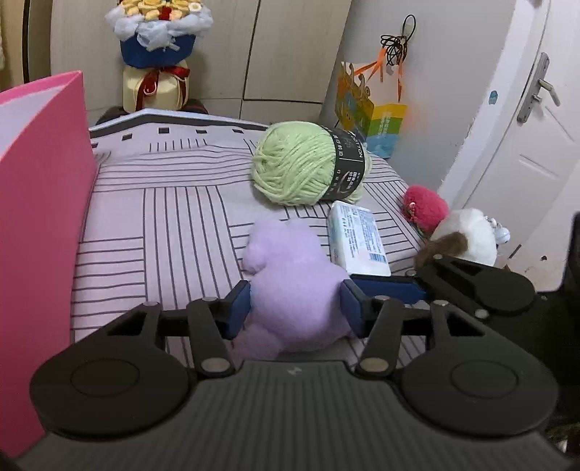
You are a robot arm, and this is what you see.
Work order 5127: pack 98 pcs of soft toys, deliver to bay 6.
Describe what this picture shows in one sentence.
A black gripper is around a light purple plush toy on a striped surface, with other small items and a white door behind it.

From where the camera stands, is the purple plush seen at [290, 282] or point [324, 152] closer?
the purple plush seen at [290, 282]

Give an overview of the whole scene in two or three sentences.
A black gripper reaches over a striped tabletop toward a soft purple toy, with a green rolled item with a dark band and a small white and blue packet behind it. A large pink object stands along the left side, and a few red, white and brown items sit at the right. In the background there are pale cabinet-like panels, a colourful gift bag and a white door with a metal handle.

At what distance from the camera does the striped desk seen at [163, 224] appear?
about 207 mm

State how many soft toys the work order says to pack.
98 pcs

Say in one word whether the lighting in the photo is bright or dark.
Bright

